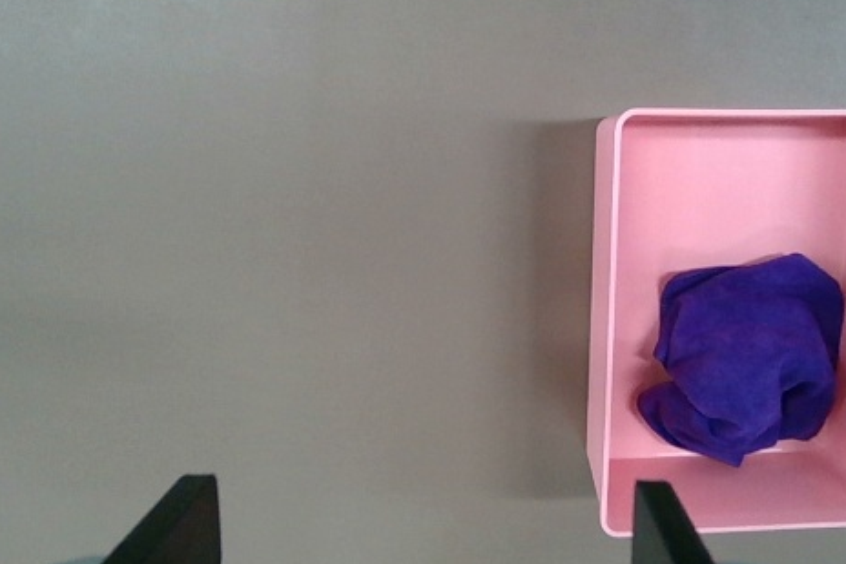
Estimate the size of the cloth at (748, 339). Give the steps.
True span ≈ 17.2 cm
Endpoints: (721, 460), (767, 261)
Span in the image = sqrt((767 - 721)^2 + (460 - 261)^2) = 204 px
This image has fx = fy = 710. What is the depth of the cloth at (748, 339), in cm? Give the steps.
Distance from the camera = focal length * true span / span in the image = 710 * 17.2 / 204 = 59.9 cm
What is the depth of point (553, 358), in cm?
61.2
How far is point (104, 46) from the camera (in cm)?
53.8
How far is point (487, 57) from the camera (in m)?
0.56
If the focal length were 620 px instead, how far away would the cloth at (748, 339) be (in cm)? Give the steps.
Distance from the camera = focal length * true span / span in the image = 620 * 17.2 / 204 = 52.3 cm
